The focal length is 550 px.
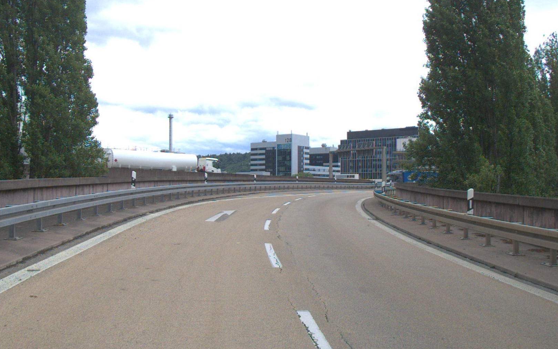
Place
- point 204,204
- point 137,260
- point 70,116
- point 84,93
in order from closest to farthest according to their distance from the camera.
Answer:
point 137,260, point 204,204, point 70,116, point 84,93

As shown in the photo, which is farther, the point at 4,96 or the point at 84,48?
the point at 84,48

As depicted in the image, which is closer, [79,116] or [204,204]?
[204,204]

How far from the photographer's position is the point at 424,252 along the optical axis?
38.9 feet

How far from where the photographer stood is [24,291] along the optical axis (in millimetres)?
6600

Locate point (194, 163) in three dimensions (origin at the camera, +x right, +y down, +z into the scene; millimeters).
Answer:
(-10623, -1303, 69656)

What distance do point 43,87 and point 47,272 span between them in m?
23.3

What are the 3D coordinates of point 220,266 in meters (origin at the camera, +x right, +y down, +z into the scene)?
(-0.94, 1.41, 8.96)

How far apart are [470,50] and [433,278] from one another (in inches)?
916

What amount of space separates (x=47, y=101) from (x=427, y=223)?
20229mm

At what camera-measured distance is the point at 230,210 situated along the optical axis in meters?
21.7

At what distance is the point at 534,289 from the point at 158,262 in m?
5.75

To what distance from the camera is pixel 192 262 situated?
9263mm

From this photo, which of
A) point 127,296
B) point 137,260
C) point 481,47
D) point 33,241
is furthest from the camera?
point 481,47

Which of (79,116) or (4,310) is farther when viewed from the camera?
(79,116)

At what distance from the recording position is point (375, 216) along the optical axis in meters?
22.3

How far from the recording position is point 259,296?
23.0ft

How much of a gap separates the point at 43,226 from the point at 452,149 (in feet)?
67.2

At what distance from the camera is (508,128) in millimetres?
27167

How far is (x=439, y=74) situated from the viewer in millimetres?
26955

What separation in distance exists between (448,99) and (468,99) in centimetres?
93

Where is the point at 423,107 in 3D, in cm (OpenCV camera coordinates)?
(772, -343, 2982)

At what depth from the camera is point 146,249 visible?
412 inches
